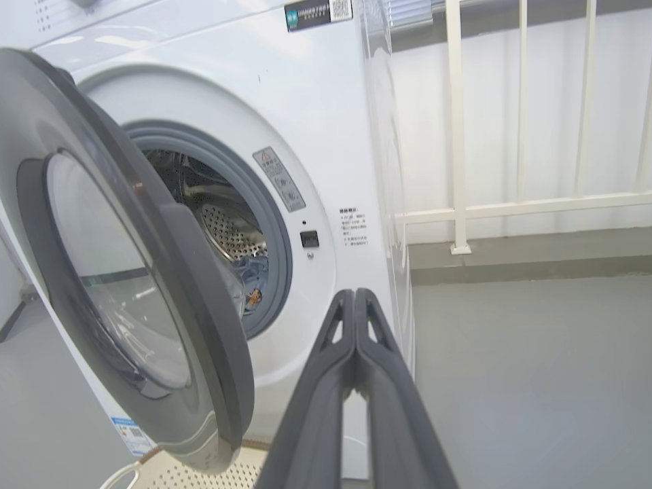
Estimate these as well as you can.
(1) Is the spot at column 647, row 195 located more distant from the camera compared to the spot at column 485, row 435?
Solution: Yes.
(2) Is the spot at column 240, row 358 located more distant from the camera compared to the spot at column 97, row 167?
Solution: Yes.
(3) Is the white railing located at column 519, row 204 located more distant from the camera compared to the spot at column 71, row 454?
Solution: Yes.
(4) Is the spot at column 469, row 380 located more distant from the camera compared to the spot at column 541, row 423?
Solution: Yes.
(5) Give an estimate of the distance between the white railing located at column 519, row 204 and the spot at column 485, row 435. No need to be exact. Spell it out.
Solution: Seventy-three centimetres.
